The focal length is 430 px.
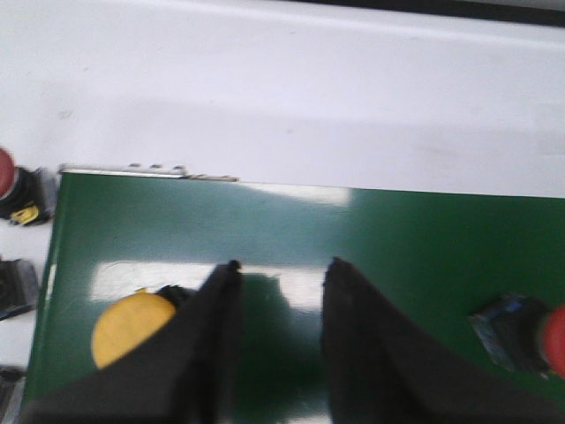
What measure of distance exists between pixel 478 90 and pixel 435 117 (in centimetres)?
4.9

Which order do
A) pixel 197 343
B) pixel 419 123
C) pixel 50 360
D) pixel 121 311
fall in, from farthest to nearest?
pixel 419 123 → pixel 50 360 → pixel 121 311 → pixel 197 343

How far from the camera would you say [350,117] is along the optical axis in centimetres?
36.7

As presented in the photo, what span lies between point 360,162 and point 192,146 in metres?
0.14

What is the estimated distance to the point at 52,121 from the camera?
344 millimetres

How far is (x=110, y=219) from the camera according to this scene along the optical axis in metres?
0.27

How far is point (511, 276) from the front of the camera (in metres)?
0.28

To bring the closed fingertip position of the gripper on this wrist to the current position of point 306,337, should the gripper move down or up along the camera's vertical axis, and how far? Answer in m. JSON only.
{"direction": "down", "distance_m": 0.053}

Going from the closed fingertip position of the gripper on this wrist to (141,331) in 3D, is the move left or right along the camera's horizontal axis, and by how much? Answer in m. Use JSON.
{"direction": "left", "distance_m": 0.062}

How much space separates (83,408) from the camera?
51mm

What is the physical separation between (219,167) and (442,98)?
0.20 m

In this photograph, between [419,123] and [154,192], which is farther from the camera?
[419,123]

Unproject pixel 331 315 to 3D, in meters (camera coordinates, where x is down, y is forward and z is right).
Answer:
(0.029, 0.104, 0.011)

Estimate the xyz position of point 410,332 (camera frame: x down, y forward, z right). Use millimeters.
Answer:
(25, 78, 23)

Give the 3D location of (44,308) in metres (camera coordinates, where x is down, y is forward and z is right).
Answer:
(0.066, 0.252, -0.137)

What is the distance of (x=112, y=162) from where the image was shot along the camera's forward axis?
339mm

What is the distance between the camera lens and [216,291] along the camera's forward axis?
0.09 metres

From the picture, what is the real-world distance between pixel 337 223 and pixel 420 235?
53 millimetres

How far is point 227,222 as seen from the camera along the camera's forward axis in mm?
271

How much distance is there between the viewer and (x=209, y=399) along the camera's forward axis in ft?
0.22

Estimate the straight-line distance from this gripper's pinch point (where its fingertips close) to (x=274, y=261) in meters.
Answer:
0.15

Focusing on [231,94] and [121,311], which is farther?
[231,94]

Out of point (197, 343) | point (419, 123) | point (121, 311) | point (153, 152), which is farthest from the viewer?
point (419, 123)

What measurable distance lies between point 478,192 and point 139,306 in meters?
0.28

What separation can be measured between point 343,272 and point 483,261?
0.671 ft

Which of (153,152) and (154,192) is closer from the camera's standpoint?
(154,192)

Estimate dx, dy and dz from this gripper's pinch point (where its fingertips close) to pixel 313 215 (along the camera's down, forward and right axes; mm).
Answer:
(-20, 160, 20)
